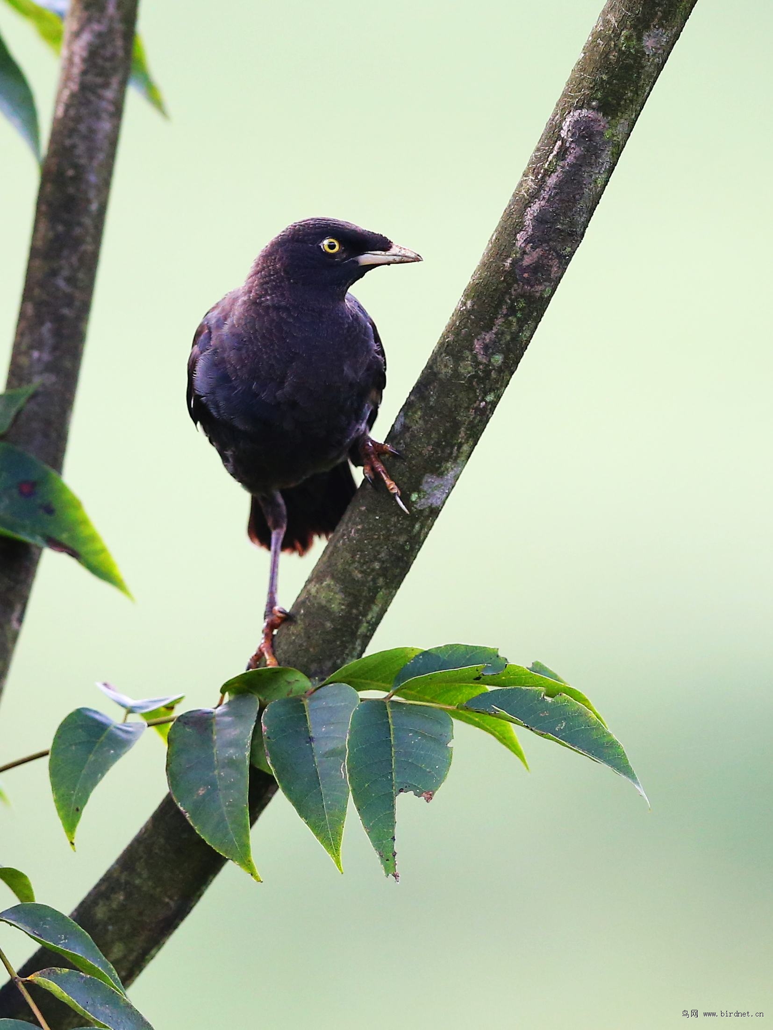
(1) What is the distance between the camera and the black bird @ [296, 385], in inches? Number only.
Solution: 22.1
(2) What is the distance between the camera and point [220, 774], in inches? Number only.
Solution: 16.3
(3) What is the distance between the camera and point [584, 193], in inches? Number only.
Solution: 17.7
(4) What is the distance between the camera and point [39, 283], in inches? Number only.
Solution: 22.4
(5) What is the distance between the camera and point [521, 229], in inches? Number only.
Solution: 17.8
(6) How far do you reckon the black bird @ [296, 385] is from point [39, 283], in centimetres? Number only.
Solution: 10.1
